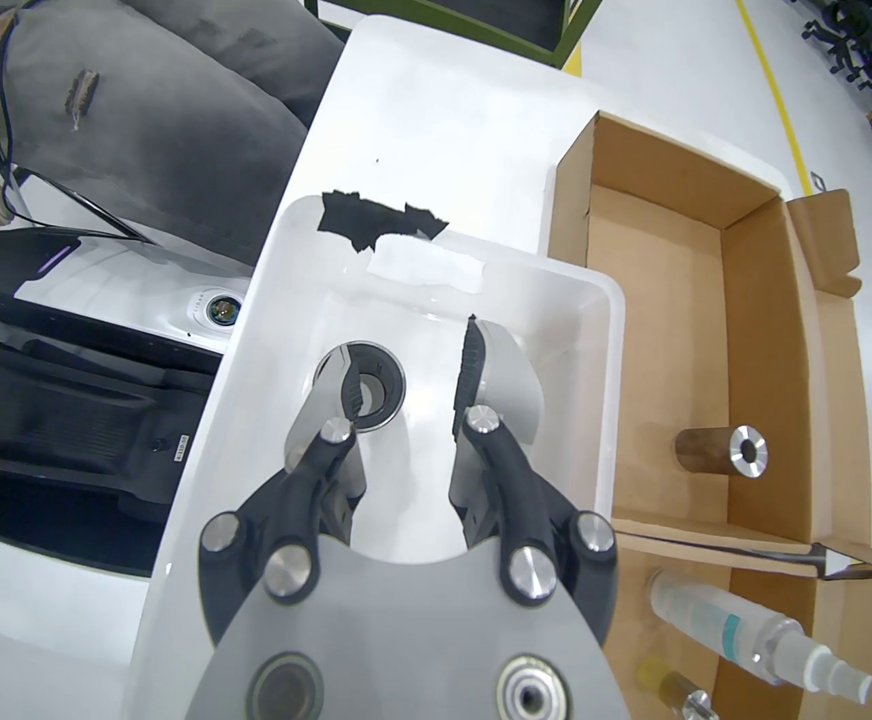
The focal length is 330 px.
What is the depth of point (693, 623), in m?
0.200
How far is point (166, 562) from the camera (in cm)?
12.9
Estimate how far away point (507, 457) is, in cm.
7.9
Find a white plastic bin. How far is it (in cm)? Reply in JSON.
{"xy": [599, 381], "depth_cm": 18.1}
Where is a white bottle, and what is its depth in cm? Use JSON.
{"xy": [716, 631], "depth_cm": 18.3}
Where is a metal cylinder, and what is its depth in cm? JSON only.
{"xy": [721, 450], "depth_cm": 23.3}
